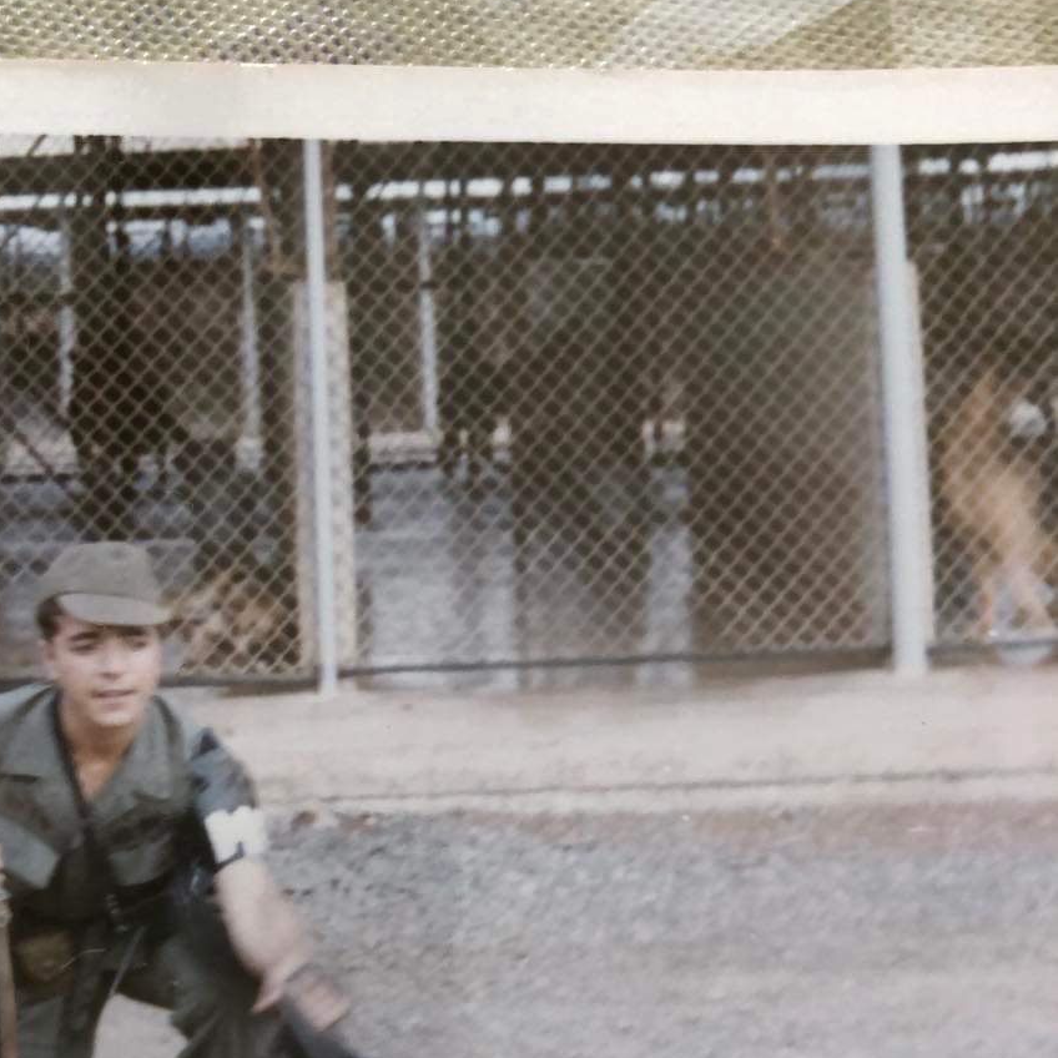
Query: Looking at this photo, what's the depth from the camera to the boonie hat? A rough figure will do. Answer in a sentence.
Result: It's about 12 feet away.
